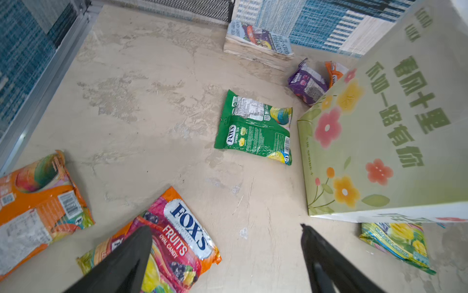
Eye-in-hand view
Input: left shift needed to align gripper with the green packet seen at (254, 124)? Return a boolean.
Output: false
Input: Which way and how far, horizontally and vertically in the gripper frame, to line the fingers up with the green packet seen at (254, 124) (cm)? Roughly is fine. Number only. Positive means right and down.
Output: 7, 4
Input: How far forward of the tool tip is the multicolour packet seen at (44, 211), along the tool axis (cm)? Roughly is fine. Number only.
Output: 10
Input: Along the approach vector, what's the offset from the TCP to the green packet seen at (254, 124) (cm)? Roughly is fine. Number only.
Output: 27
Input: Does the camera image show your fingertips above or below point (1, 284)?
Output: above
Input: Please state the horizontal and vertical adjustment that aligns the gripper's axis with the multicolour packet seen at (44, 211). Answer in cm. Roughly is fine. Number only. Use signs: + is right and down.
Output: -24, 9
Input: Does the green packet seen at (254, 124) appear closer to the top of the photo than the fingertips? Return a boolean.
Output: true
